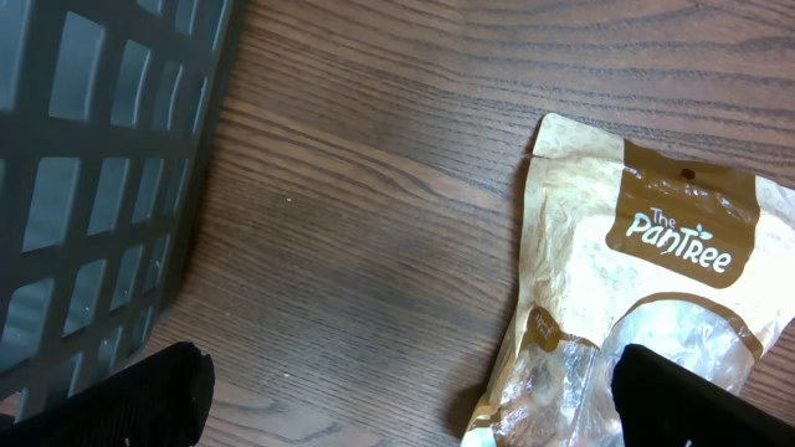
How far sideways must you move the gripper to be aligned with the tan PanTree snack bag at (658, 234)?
12.6 centimeters to the right

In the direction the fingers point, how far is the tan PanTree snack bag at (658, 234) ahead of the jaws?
10.0 centimeters

